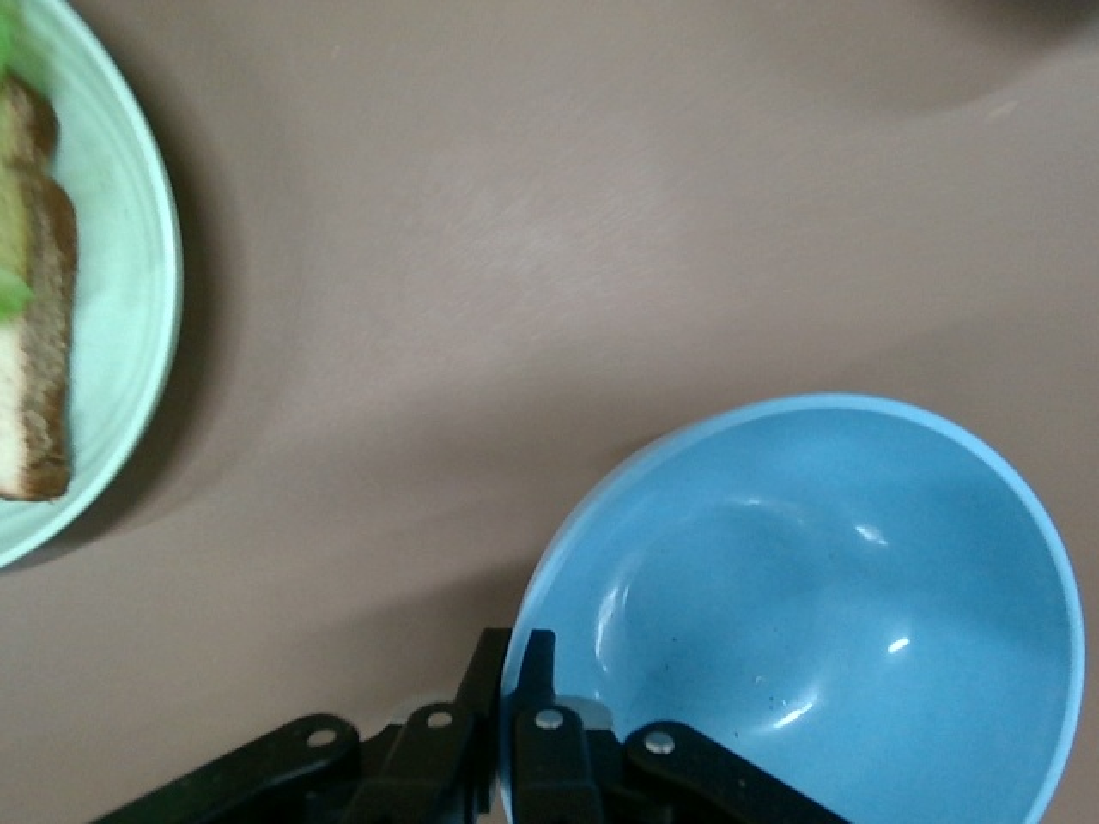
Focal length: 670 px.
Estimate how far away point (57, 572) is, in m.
0.225
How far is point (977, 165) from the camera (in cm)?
21.0
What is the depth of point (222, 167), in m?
0.212
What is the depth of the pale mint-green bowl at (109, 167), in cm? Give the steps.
Physical size: about 13.3 cm
Edges: (88, 506), (100, 46)
Size in pixels = sqrt((100 - 88)^2 + (506 - 46)^2) = 460 px
Depth = focal length * physical size / size in pixels = 670 * 13.3 / 460 = 19.4 cm
